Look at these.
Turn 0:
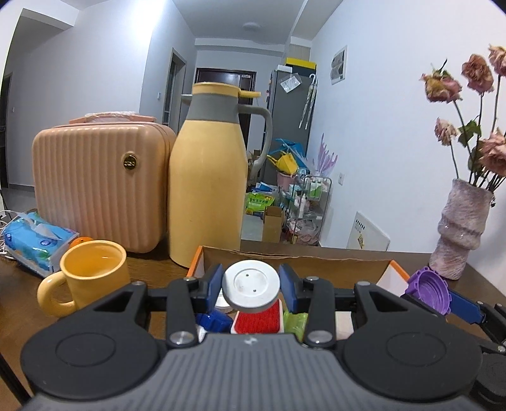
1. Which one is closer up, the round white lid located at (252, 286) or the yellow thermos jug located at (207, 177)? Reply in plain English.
Comparing the round white lid located at (252, 286) and the yellow thermos jug located at (207, 177), the smaller distance from the camera belongs to the round white lid.
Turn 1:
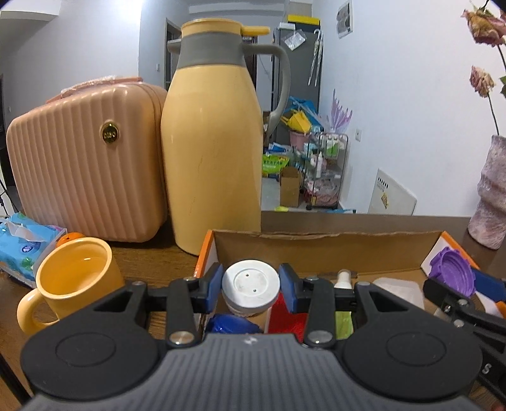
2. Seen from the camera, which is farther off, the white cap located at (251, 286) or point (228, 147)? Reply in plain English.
For the white cap located at (251, 286) versus point (228, 147), the deeper object is point (228, 147).
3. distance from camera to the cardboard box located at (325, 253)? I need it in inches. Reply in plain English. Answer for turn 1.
The range from the camera to the cardboard box located at (325, 253) is 10.8 in.
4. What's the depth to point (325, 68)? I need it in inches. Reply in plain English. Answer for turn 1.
The estimated depth of point (325, 68) from the camera is 87.5 in.
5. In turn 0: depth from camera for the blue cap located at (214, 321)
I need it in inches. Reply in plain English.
The camera sees the blue cap located at (214, 321) at a depth of 9.7 in.
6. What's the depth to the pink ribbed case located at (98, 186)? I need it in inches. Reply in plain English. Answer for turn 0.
The pink ribbed case located at (98, 186) is at a depth of 13.6 in.
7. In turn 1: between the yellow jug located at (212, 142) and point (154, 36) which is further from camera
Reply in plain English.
In terms of distance to the camera, between the yellow jug located at (212, 142) and point (154, 36) the larger belongs to point (154, 36).
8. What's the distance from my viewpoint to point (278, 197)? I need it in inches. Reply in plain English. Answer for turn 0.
From where the picture was taken, point (278, 197) is about 107.4 in away.
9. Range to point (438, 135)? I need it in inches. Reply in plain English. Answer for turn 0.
The z-distance from the camera to point (438, 135) is 16.5 in.
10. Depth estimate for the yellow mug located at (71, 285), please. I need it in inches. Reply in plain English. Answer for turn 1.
The photo places the yellow mug located at (71, 285) at a depth of 8.2 in.
